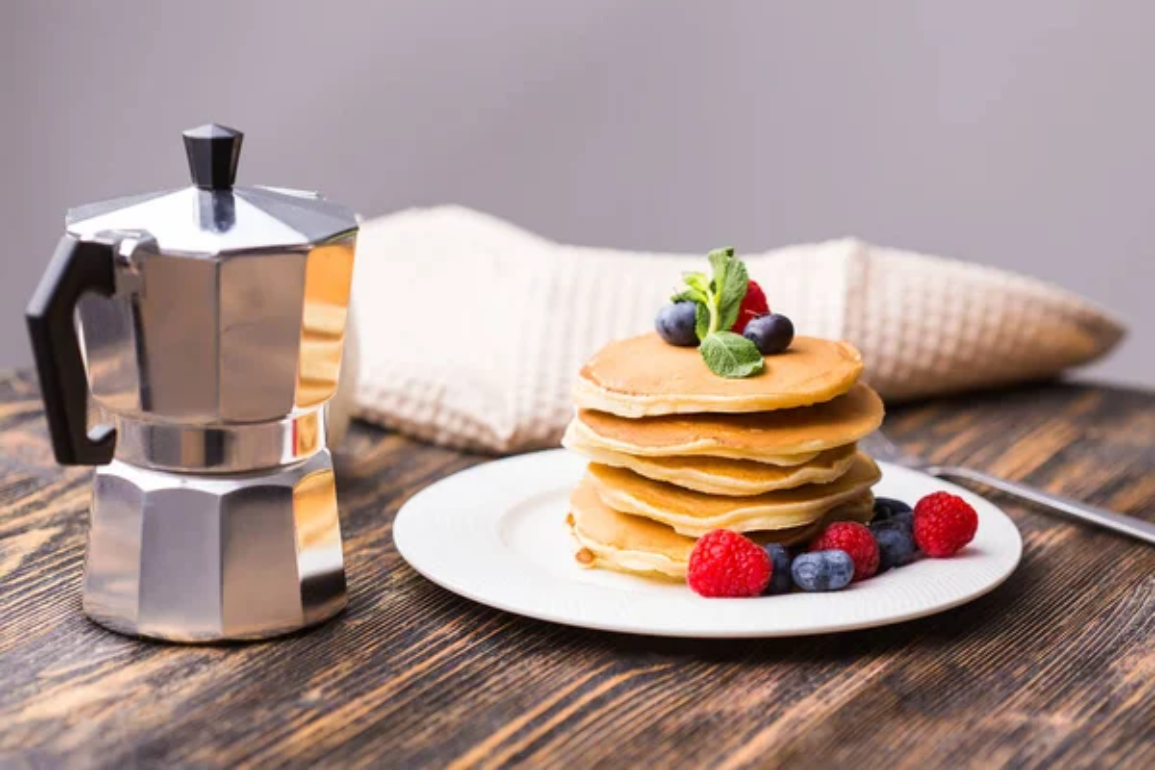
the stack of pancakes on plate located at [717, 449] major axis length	9.7 centimeters
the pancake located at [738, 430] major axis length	9.7 centimeters
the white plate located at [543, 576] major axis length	19.2 centimeters
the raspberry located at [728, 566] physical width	2.5 centimeters
